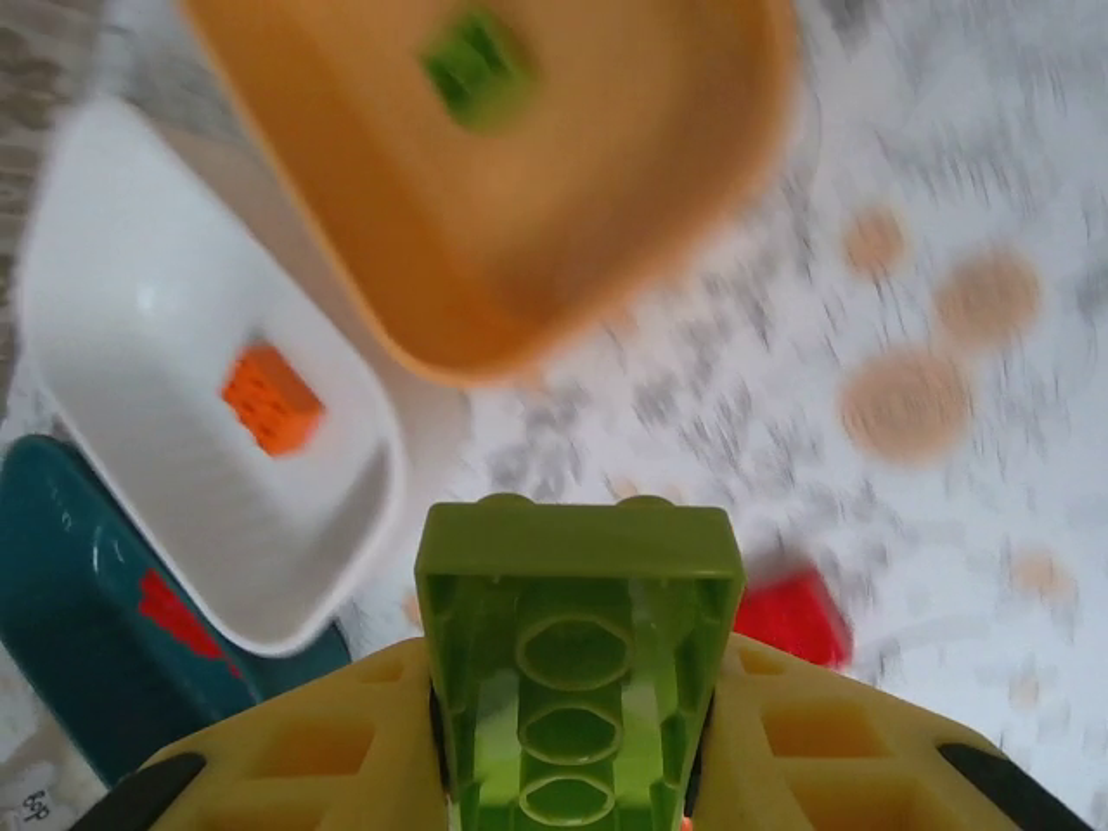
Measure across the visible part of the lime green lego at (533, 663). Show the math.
Actual span ~ 3.1 cm
Edges: (431, 663), (719, 663)
Span in the image = 719 - 431 = 288 px
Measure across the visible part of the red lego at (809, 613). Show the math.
Actual span ~ 3.6 cm
Edges: (753, 591), (849, 630)
Span in the image = sqrt((849 - 753)**2 + (630 - 591)**2) = 104 px
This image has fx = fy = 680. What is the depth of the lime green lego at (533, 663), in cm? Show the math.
Depth = focal length * actual span / span in the image = 680 * 3.1 / 288 = 7.3 cm
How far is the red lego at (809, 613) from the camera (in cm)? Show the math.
Depth = focal length * actual span / span in the image = 680 * 3.6 / 104 = 23.5 cm
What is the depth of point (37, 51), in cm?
39.8
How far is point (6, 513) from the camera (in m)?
0.394
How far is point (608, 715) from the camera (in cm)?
7.8
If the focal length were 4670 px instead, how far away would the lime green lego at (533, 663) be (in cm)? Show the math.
Depth = focal length * actual span / span in the image = 4670 * 3.1 / 288 = 50.3 cm
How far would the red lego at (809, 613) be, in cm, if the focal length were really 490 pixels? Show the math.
Depth = focal length * actual span / span in the image = 490 * 3.6 / 104 = 17.0 cm
